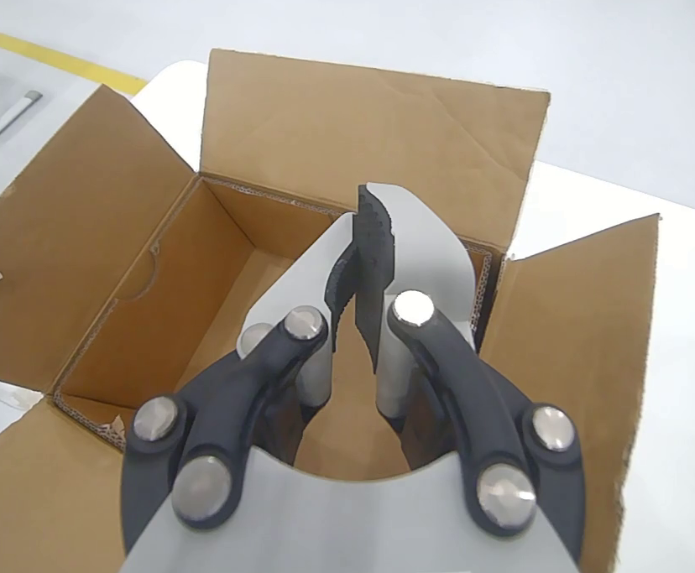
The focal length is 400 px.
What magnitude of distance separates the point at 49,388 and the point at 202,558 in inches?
14.10

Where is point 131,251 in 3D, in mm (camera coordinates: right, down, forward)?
(-196, -32, 365)

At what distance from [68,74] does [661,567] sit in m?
2.555

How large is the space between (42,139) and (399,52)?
5.166 ft

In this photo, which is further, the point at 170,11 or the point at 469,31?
the point at 170,11

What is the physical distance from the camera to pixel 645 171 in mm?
1124

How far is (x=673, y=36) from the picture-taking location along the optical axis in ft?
4.234

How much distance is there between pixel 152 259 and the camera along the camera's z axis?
1.266 feet

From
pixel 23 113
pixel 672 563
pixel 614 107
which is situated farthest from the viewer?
pixel 23 113

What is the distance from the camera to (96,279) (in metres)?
0.344

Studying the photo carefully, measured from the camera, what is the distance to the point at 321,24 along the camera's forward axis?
164.1cm

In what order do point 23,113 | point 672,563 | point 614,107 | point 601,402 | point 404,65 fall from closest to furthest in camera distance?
point 601,402 < point 672,563 < point 614,107 < point 404,65 < point 23,113

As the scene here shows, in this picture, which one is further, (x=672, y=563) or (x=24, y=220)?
(x=672, y=563)

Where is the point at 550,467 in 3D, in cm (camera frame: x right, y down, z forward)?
(3.3, 3.0, 7.0)

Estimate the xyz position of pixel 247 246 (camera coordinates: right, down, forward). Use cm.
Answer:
(-12.9, -5.1, 51.1)

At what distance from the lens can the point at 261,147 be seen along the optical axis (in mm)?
360

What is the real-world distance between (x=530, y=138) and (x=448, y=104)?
6.6cm

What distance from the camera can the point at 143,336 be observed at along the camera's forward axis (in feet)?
1.338

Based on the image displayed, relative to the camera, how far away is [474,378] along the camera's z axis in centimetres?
7.8

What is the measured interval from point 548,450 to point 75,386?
1.293 feet

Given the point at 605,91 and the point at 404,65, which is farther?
the point at 404,65

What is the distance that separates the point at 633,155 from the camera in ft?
3.775

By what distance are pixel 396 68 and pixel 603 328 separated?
154.2 cm
